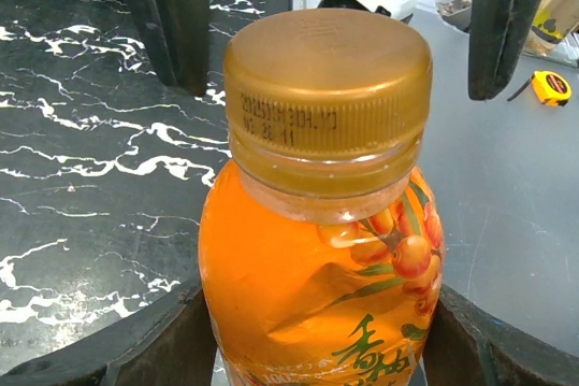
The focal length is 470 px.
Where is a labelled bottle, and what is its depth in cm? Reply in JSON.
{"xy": [550, 22], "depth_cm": 73.9}
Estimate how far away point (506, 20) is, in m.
0.07
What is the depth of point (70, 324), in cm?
34.0
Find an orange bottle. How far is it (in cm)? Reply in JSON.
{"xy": [322, 242], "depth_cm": 9.3}
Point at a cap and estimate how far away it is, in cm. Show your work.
Location: (326, 66)
Edges: (227, 103), (429, 103)
Size in the image = 429 - 227 = 202 px
Actual size ≈ 3.6 cm
Distance from the camera = focal length · actual size / size in the image = 470 · 3.6 / 202 = 8.4 cm
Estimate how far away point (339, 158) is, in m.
0.08
